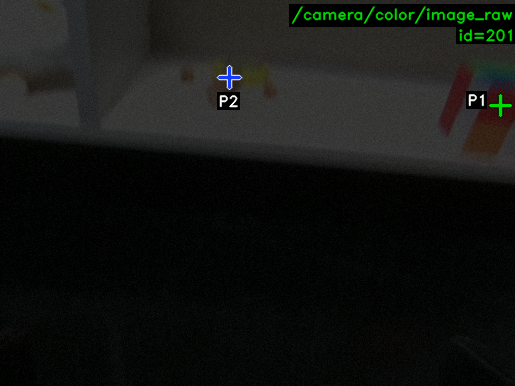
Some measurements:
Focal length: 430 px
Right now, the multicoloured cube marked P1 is 260 mm from the gripper tips.
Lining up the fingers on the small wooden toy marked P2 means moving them 12 mm left and 3 mm up.
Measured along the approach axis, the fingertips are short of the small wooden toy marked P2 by 285 mm.
